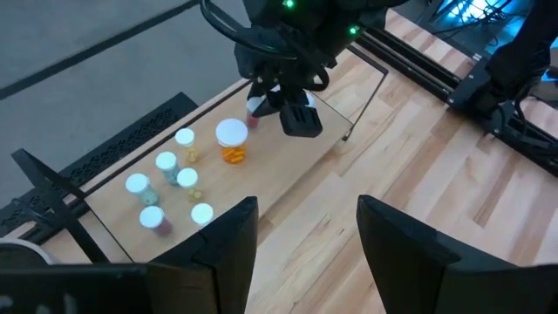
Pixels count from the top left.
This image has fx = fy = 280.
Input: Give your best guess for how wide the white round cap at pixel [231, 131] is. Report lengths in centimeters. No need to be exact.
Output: Around 5 centimeters, I'd say.
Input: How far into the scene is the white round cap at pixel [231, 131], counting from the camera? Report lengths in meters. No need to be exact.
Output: About 0.40 meters.
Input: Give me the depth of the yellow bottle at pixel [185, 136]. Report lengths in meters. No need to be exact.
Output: 0.40 meters.
